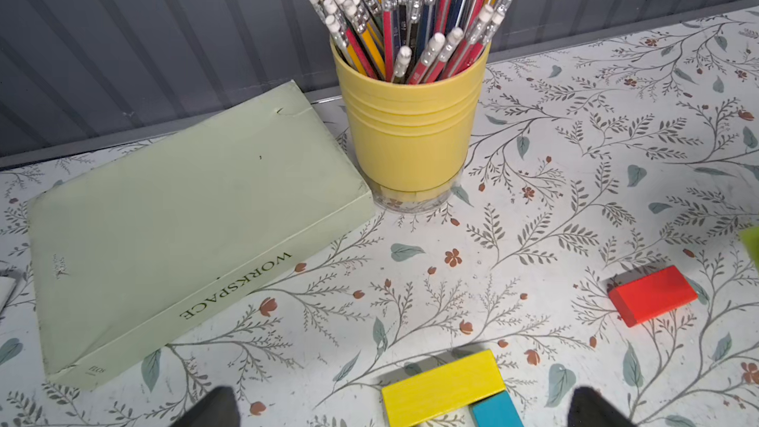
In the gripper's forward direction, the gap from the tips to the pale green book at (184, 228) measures 20 cm.
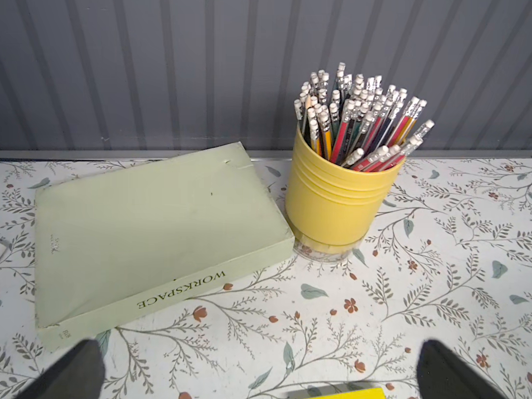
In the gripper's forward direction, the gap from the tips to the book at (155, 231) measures 25 cm.
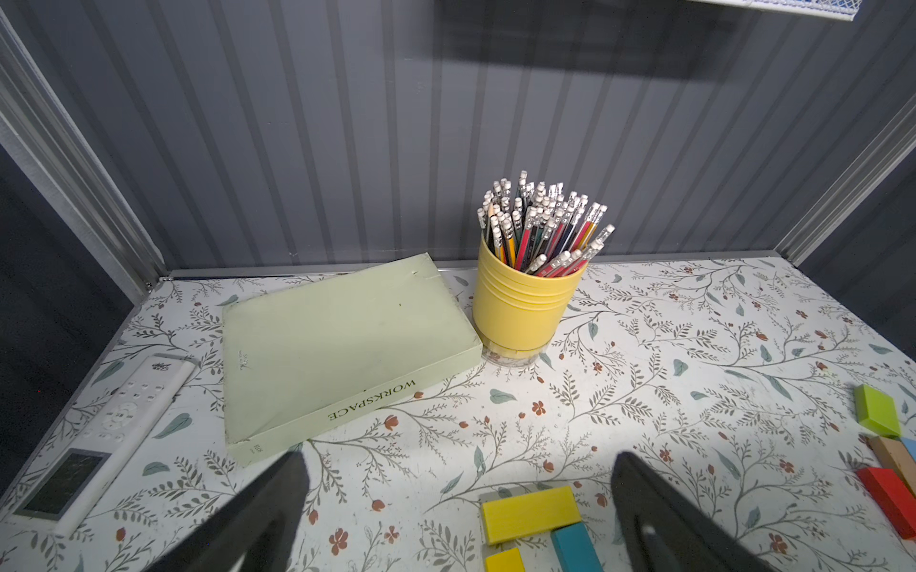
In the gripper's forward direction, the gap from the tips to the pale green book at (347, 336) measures 25 cm.
